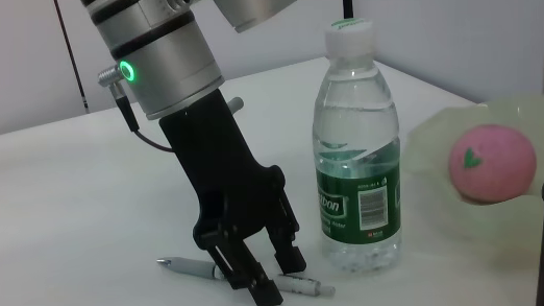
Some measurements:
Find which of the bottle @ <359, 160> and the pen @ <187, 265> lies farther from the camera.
The pen.
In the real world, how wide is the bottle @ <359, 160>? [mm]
~58 millimeters.
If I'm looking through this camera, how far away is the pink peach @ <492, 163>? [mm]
~504 millimeters.
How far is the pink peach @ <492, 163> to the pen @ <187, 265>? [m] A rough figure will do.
~0.26 meters.
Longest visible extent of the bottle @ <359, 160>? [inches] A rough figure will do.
~7 inches.
